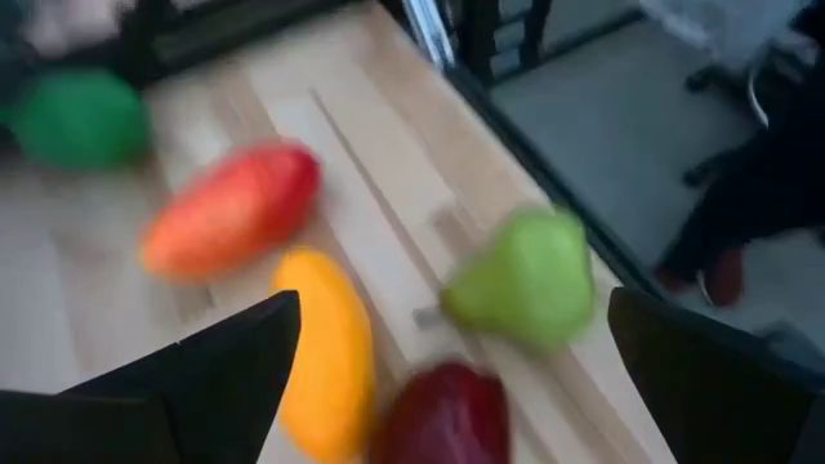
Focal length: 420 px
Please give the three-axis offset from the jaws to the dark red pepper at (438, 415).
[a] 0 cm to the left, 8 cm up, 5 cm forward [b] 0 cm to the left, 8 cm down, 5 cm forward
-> [b]
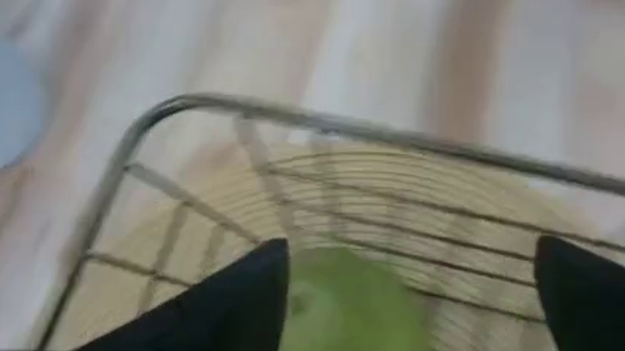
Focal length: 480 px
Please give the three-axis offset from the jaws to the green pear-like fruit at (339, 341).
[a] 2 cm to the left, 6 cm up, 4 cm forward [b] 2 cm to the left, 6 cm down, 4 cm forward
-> [b]
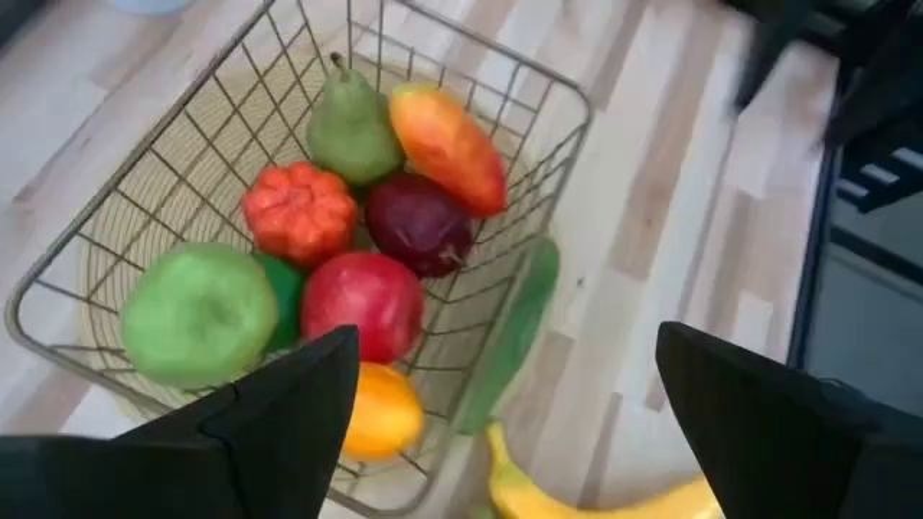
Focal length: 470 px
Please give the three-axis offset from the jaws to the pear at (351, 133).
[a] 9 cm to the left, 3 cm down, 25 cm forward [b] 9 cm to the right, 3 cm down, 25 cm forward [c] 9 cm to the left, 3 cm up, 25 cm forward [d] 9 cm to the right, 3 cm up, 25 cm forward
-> [c]
